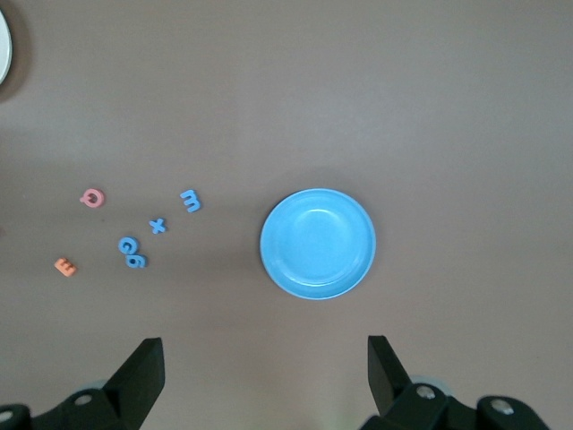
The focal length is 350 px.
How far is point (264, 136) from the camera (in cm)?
59.2
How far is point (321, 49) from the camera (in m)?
0.567
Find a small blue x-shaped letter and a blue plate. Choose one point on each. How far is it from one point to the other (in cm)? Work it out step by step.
Small blue x-shaped letter: at (156, 224), depth ≈ 61.1 cm
Blue plate: at (317, 236), depth ≈ 61.6 cm
Gap across the image ≈ 28.6 cm
Depth gap = 61.6 - 61.1 = 0.5 cm
Distance = √(gap across the image² + depth gap²) = √(28.6² + 0.5²) = 28.6 cm
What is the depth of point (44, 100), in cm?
58.4
